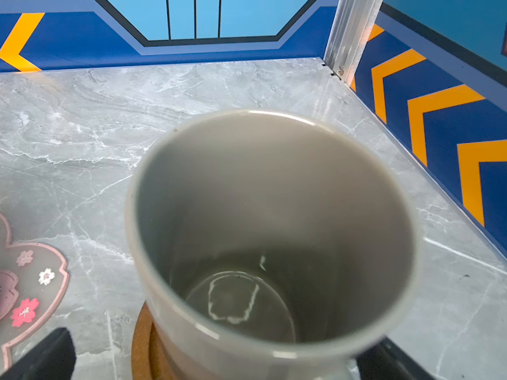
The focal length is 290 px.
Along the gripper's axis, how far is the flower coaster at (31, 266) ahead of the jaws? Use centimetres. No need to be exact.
9 cm
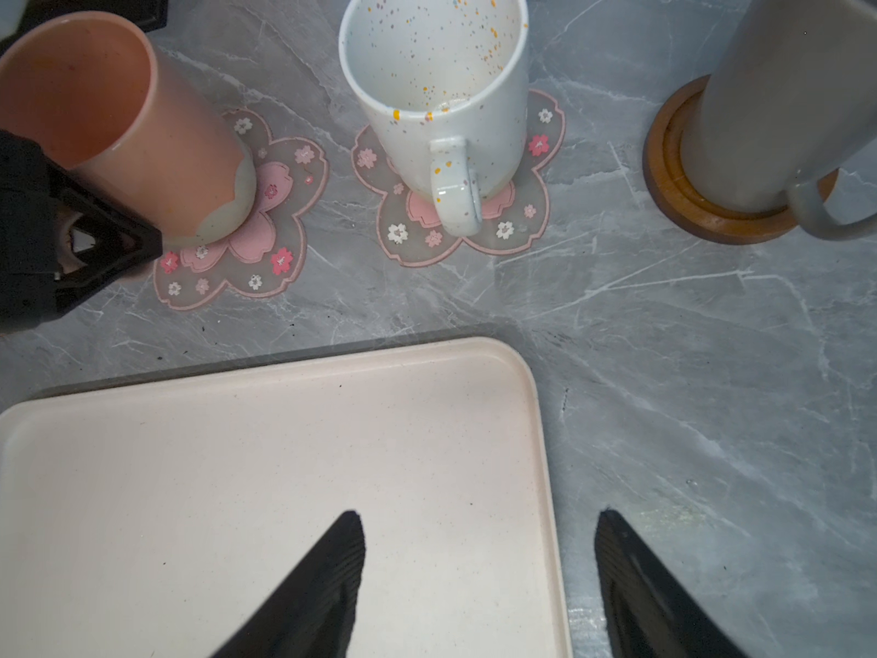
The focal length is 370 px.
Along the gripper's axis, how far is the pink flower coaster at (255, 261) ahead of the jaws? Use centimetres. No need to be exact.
20 cm
